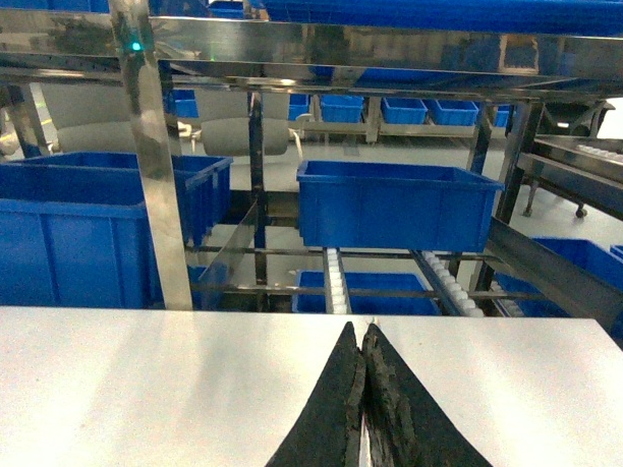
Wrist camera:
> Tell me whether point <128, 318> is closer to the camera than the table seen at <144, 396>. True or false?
False.
